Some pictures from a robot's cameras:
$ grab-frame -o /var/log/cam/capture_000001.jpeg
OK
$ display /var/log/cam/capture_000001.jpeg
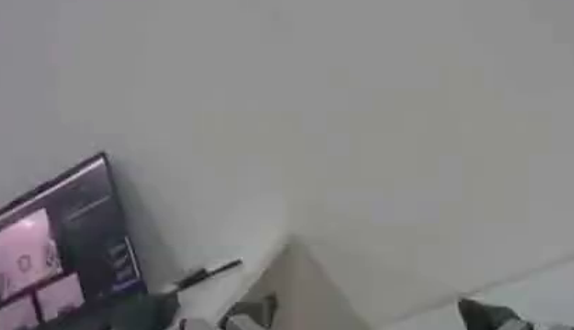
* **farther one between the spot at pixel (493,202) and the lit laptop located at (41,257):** the lit laptop located at (41,257)
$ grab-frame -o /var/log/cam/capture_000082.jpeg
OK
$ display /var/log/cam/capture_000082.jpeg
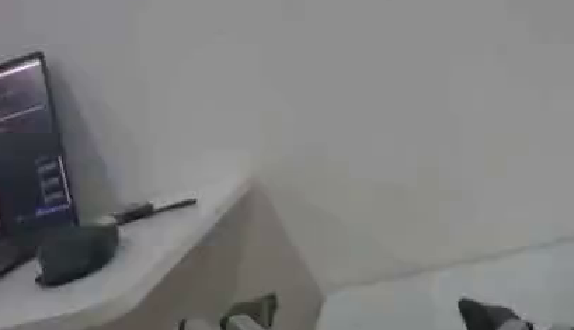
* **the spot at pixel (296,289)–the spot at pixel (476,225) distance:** 28.7 cm
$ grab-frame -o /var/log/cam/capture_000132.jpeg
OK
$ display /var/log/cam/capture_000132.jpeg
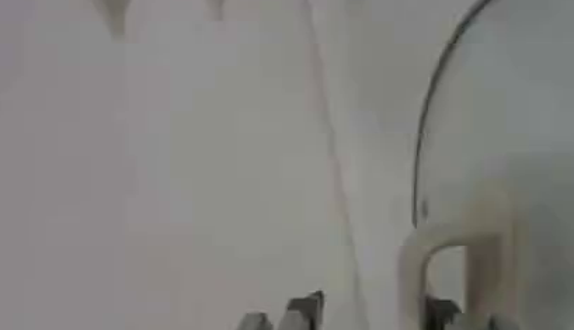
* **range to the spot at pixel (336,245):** 59.0 cm
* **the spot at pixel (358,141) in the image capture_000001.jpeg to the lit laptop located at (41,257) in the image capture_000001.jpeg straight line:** 56.9 cm
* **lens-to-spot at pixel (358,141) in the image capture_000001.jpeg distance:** 67.4 cm
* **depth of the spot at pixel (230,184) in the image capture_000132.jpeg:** 59.1 cm
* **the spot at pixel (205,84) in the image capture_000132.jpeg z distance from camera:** 60.4 cm
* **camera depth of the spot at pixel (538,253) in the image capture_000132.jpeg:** 21.0 cm
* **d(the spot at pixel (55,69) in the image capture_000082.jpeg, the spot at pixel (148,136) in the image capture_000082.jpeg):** 15.6 cm
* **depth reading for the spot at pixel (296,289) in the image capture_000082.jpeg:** 70.9 cm
